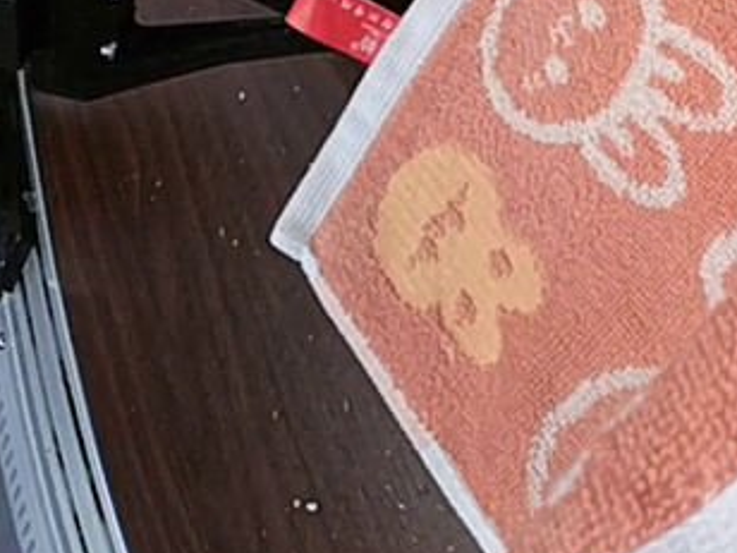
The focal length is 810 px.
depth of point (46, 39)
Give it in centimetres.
Maybe 20 centimetres.
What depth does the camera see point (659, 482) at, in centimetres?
Its depth is about 7 centimetres.
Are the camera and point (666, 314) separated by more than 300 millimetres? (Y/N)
N
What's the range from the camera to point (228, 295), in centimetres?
Roughly 28 centimetres.
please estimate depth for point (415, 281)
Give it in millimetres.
It's 203 millimetres away.
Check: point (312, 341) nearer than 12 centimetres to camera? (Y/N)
N
